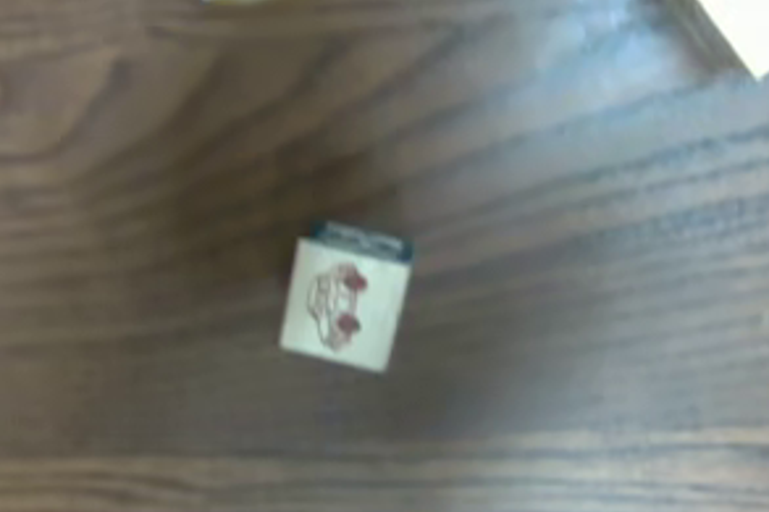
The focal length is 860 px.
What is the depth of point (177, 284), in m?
0.258
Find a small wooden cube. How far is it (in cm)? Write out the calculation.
Position in the image: (350, 282)
Endpoints: (291, 281), (400, 309)
Size in pixels = √((400 - 291)² + (309 - 281)²) = 113 px
True size ≈ 2.9 cm
Depth = focal length · true size / size in pixels = 860 · 2.9 / 113 = 22.1 cm
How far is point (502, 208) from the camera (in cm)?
24.3
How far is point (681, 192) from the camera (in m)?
0.237
